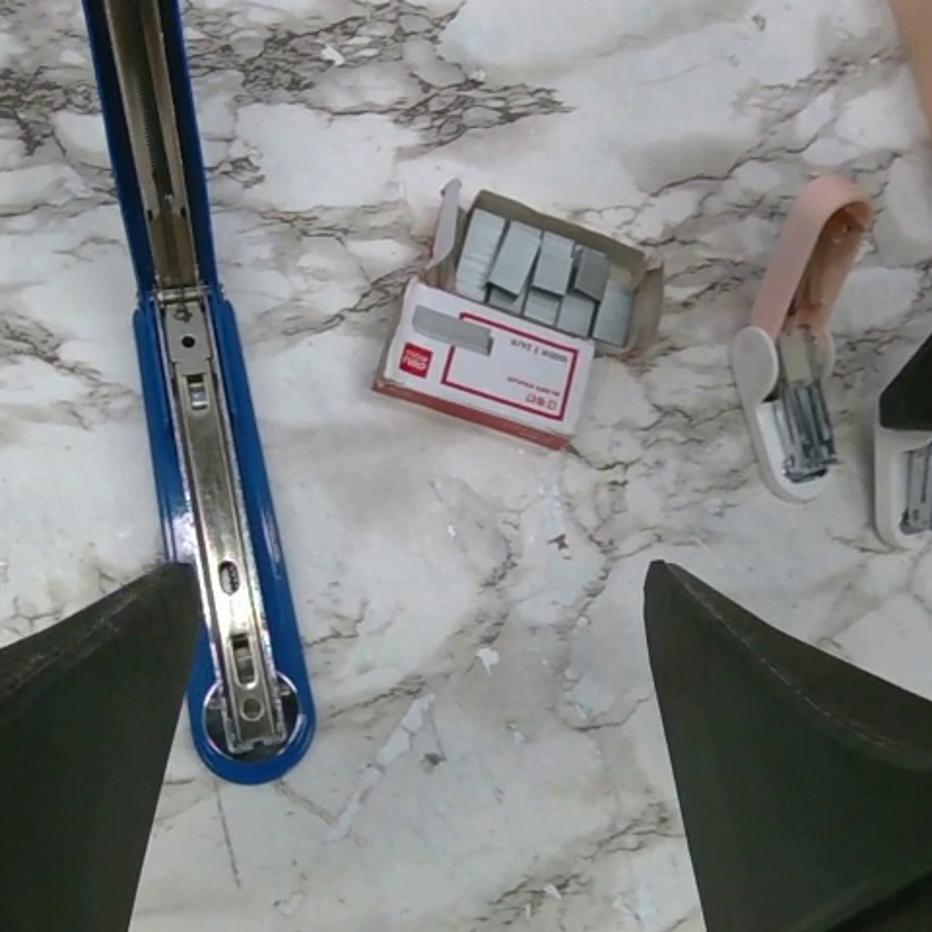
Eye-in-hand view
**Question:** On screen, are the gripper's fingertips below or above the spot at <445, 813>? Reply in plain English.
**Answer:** The gripper's fingertips appear above the spot at <445, 813> in the camera image.

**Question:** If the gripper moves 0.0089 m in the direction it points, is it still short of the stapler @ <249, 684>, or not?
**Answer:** Yes.

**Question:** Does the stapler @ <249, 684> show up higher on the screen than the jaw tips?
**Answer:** No.

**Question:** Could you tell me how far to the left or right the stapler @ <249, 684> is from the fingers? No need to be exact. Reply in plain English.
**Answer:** The TCP must translate sideways to align with the stapler @ <249, 684>, by 0.05 m left.

